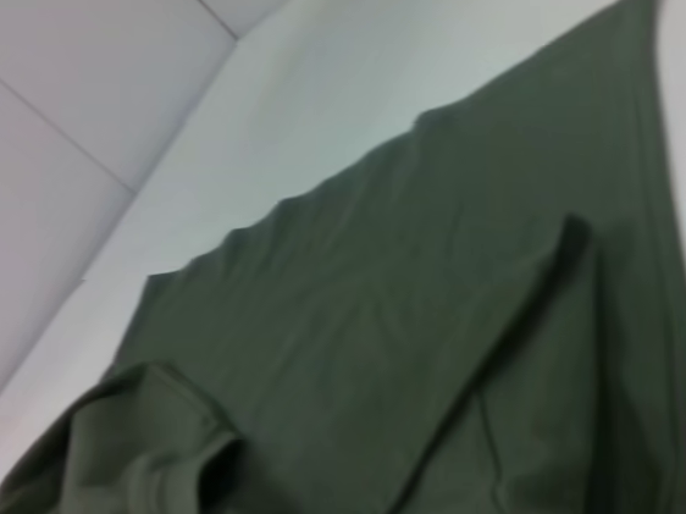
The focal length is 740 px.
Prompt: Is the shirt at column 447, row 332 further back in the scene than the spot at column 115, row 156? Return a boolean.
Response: false

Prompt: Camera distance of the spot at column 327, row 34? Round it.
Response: The camera is 95 cm from the spot at column 327, row 34.

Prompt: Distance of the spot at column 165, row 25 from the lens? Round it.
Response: Depth: 128 cm.

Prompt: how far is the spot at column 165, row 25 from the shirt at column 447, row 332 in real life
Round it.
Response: Approximately 108 cm.

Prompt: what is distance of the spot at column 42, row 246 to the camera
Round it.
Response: Somewhere near 105 cm.

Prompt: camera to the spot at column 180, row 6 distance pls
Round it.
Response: Somewhere near 130 cm.

